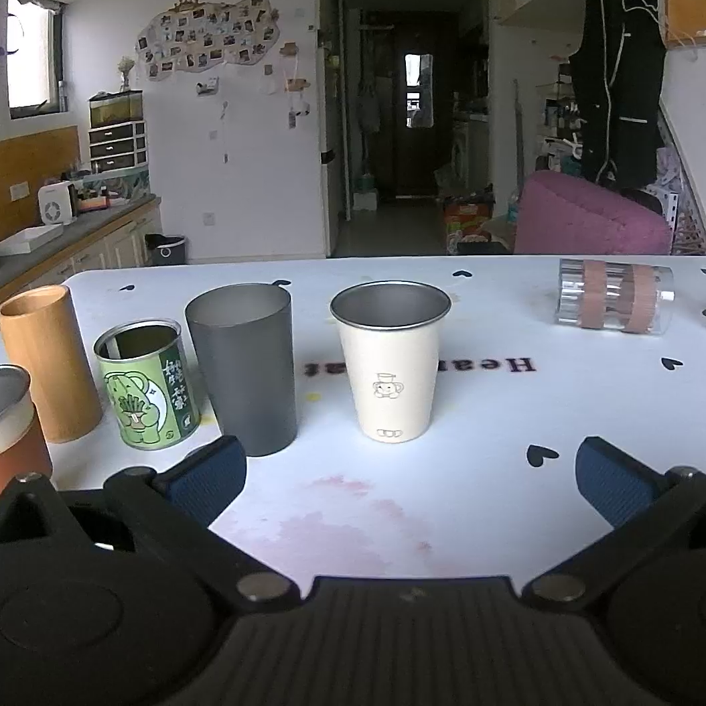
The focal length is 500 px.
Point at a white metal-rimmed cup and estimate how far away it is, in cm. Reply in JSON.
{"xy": [395, 384], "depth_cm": 32.2}
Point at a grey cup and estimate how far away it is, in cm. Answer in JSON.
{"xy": [238, 326], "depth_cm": 28.4}
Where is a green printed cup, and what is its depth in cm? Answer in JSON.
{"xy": [142, 360], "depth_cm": 30.5}
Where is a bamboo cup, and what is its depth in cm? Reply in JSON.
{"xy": [37, 323], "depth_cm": 28.9}
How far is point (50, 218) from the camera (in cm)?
207.1
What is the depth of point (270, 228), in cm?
285.4
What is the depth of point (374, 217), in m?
3.942
